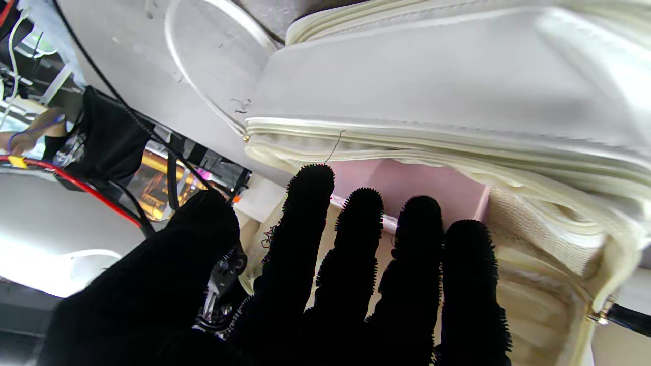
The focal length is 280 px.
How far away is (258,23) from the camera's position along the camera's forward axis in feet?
0.710

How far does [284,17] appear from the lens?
0.652 feet

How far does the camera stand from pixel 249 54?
0.267 meters

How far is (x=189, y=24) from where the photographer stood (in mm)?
262

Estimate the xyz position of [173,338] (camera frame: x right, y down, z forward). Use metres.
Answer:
(-0.026, 0.026, 0.050)

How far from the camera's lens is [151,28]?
30.5cm

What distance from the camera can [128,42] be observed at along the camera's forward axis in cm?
36.9

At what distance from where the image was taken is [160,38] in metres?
0.319

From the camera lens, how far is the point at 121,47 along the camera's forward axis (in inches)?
15.54

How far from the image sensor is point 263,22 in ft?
0.703

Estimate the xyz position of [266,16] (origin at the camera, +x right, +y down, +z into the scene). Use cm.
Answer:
(-3.9, -13.3, 20.8)
